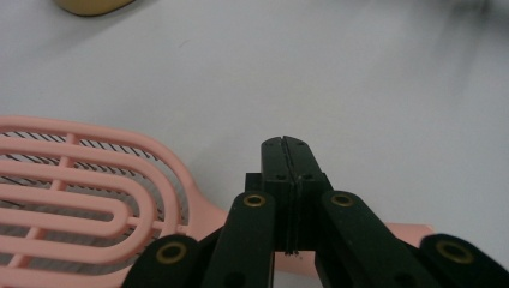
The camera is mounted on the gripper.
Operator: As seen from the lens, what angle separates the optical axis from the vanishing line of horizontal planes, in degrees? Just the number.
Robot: 58
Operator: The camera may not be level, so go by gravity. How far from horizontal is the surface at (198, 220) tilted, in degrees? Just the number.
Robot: 19
